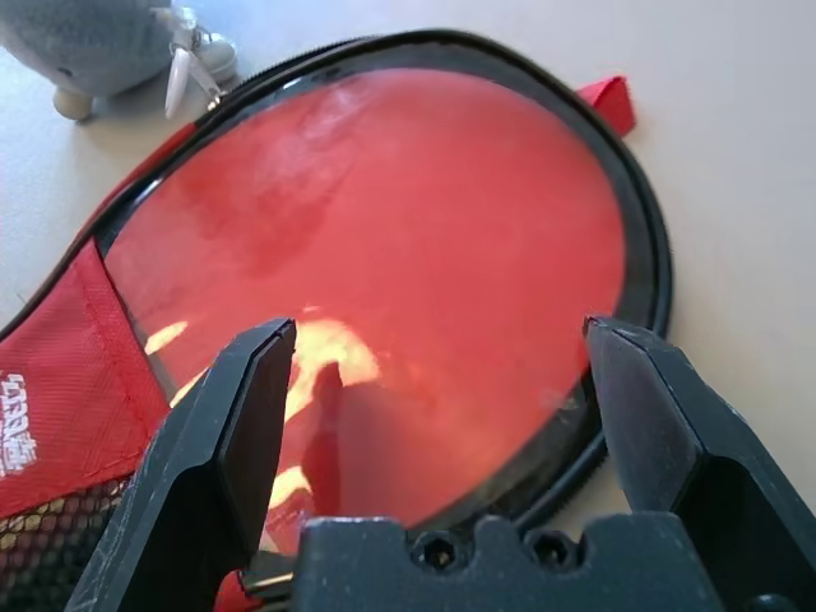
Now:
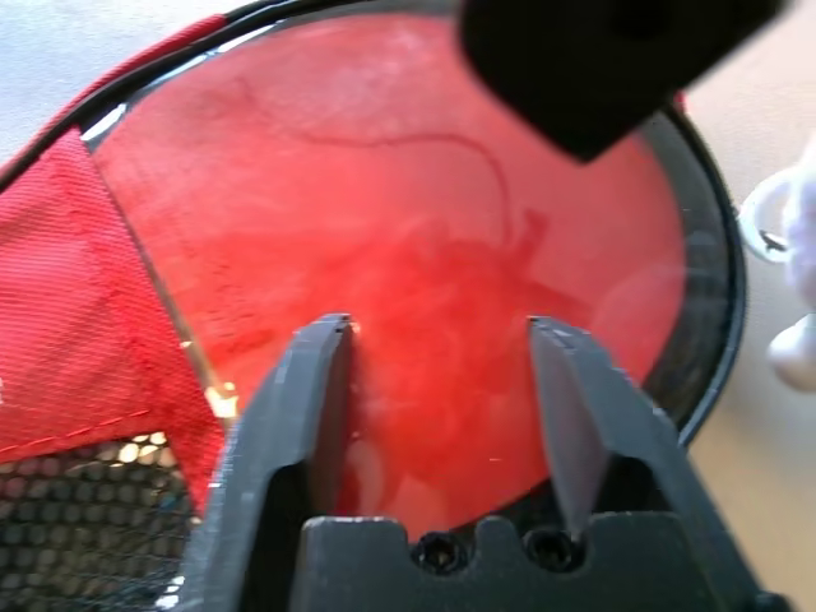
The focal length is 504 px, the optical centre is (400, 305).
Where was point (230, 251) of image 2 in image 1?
[211, 310]
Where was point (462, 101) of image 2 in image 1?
[399, 143]
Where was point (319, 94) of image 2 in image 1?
[276, 164]
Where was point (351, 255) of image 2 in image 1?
[310, 296]
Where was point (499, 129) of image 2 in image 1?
[433, 161]
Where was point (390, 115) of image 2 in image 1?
[337, 169]
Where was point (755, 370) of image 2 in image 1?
[722, 344]
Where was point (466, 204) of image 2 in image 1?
[407, 234]
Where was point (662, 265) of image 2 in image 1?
[601, 257]
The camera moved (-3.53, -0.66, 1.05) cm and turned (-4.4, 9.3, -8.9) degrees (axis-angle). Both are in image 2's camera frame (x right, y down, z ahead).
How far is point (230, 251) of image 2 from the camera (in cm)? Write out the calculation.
In image 1: (211, 310)
Lens distortion: small
Corrected for the turn = (211, 310) rotated by (4.4, -9.3, 8.9) degrees = (115, 232)
Parallax in x = 115 - 230 = -115 px
Pixels from centre = 115 - 400 = -285 px
Depth = (focal length * move right - pixels from centre * move ahead) / parallax = (504 * (-3.53) - (-285) * 1.05) / (-115) = (-1779.12 - (-299.25)) / (-115) = -1479.87 / (-115) = 12.9 cm
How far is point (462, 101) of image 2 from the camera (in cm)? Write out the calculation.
In image 1: (399, 143)
Lens distortion: small
Corrected for the turn = (399, 143) rotated by (4.4, -9.3, 8.9) degrees = (345, 93)
Parallax in x = 345 - 462 = -117 px
Pixels from centre = 345 - 400 = -55 px
Depth = (focal length * move right - pixels from centre * move ahead) / parallax = (504 * (-3.53) - (-55) * 1.05) / (-117) = (-1779.12 - (-57.75)) / (-117) = -1721.37 / (-117) = 14.7 cm
